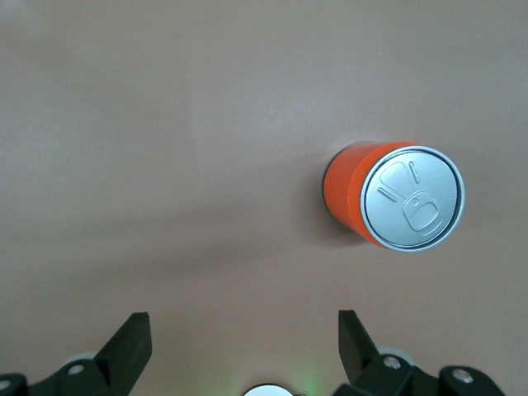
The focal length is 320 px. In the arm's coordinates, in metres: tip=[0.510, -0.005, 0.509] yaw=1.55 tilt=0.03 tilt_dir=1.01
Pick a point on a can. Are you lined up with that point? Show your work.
Can: at (397, 191)
Where the gripper would land: (251, 195)
Gap right in the picture ≈ 0.223 m
Gap up in the picture ≈ 0.026 m
Picture right, in the arm's axes = (cos(yaw), sin(yaw)) = (cos(1.55), sin(1.55)) = (0.021, 1.000)
Picture up, in the arm's axes = (-sin(yaw), cos(yaw)) = (-1.000, 0.021)
Move = gap right × picture right + gap up × picture up = 0.223 × (0.021, 1.000) + 0.026 × (-1.000, 0.021) = (-0.021, 0.224) m
Goal = tip + move = (0.510, -0.005) + (-0.021, 0.224) = (0.489, 0.219) m
Length of the move = √((-0.021)² + 0.224²) = 0.225 m
Lined up (within 0.02 m)? 0.225 ≥ 0.02, so no
